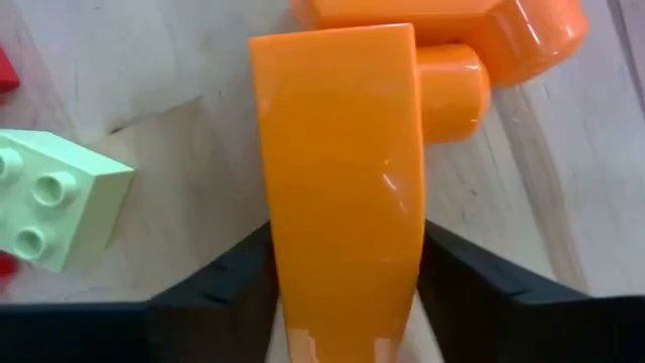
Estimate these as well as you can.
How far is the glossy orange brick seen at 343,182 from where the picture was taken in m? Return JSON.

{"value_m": 0.078}

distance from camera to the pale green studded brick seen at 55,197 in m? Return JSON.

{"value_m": 0.090}

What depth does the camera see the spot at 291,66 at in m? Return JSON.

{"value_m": 0.074}

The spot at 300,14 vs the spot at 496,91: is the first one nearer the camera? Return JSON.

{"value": true}

